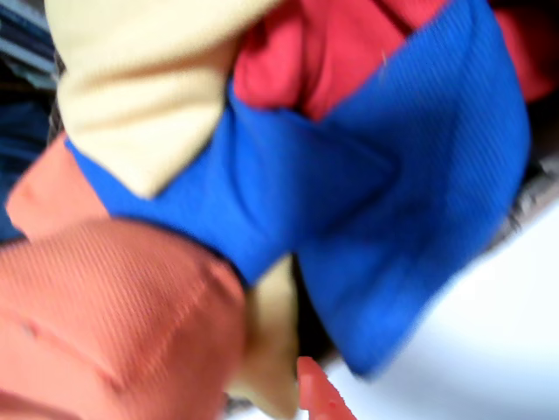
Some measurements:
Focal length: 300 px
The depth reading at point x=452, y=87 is 13.8 centimeters.
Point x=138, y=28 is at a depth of 13.5 centimeters.
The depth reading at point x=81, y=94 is 15.6 centimeters.
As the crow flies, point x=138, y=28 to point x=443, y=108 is 14.3 centimeters.
